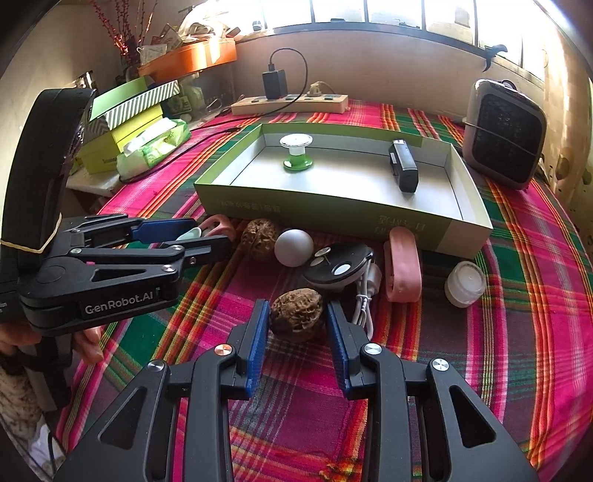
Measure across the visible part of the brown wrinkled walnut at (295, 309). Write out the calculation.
Real size: about 2.7 cm
Edge pixels: (294, 289), (298, 342)
Size in the image = sqrt((298 - 294)^2 + (342 - 289)^2) = 53 px
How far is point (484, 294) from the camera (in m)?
0.121
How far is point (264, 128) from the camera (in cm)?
26.4
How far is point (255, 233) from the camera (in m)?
0.148
